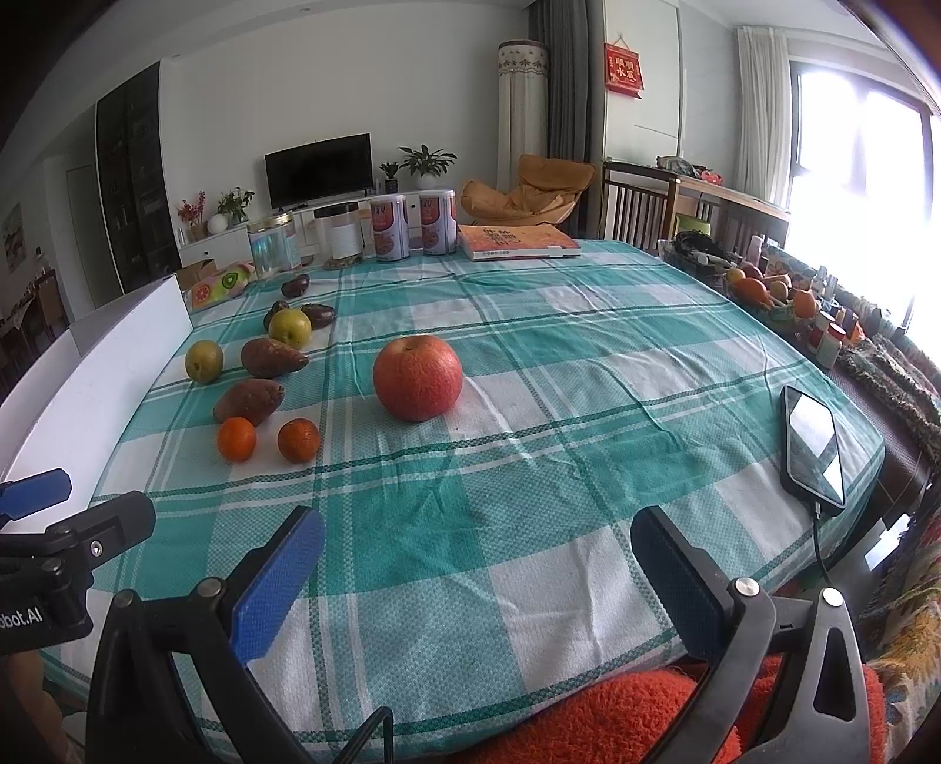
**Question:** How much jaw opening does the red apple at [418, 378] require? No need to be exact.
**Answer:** 7 cm

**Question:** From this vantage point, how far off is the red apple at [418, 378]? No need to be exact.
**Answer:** 25 cm

